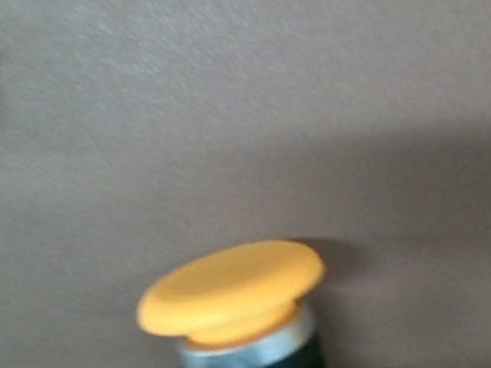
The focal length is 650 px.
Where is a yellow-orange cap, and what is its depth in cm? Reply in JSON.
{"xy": [236, 294], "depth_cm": 12.7}
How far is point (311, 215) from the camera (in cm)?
15.3
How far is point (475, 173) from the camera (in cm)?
14.9
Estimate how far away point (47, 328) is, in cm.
16.1
